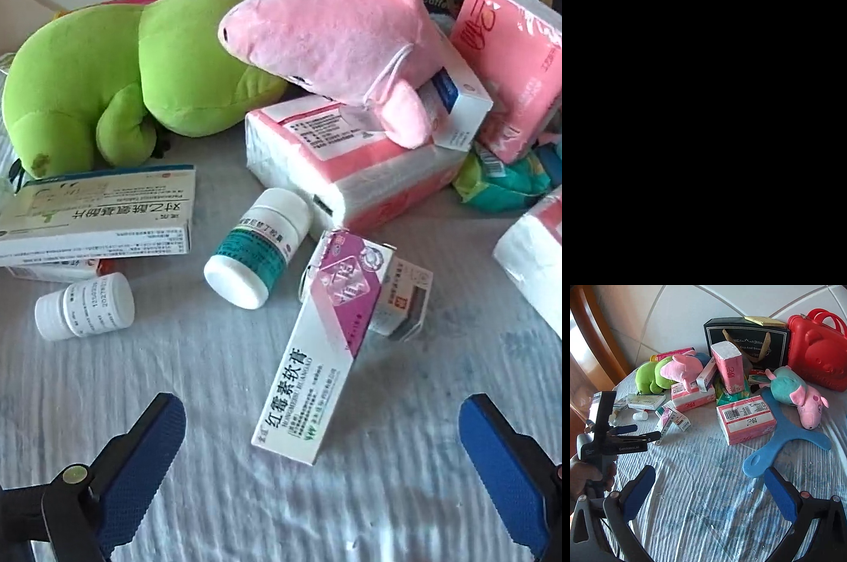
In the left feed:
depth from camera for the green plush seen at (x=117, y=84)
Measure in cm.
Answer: 16.8 cm.
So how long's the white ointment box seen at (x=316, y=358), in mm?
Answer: 99 mm.
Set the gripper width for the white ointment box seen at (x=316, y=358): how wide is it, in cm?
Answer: 2.8 cm.
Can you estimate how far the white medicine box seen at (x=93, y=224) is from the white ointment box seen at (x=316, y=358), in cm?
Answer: 12.5 cm.
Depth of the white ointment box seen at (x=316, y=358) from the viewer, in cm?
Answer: 14.8 cm.
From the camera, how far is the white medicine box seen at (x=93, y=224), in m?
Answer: 0.152 m.
